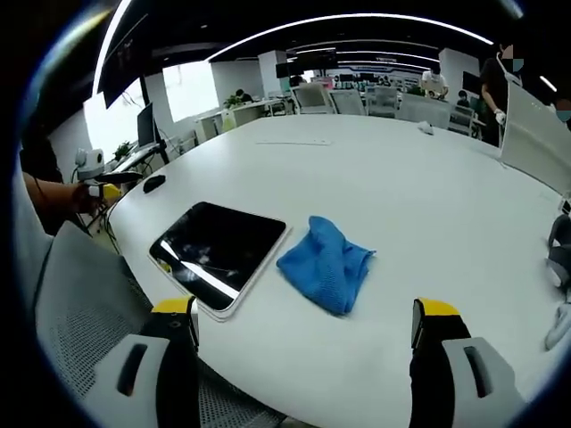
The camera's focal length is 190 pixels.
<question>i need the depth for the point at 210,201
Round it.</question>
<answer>0.37 m</answer>
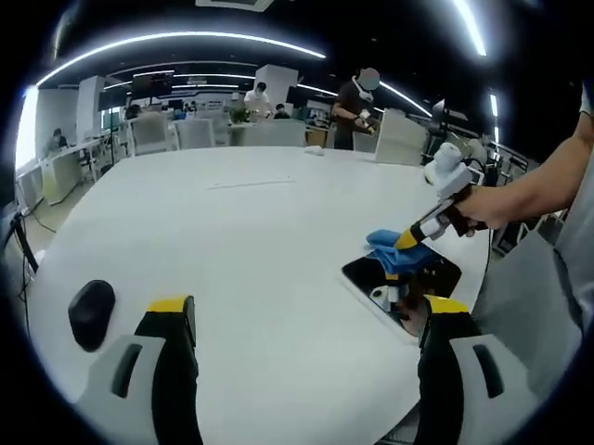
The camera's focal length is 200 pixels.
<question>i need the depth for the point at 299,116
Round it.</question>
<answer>3.79 m</answer>
